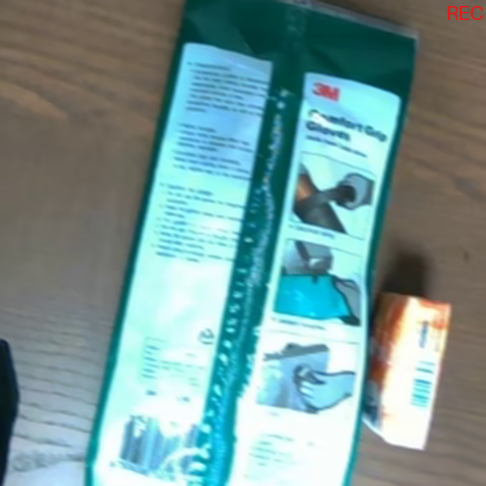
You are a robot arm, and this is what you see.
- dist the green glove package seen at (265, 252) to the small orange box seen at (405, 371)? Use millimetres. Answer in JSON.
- {"answer_mm": 95}
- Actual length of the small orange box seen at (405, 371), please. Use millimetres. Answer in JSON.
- {"answer_mm": 75}
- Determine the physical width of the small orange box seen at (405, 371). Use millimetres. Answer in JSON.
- {"answer_mm": 36}
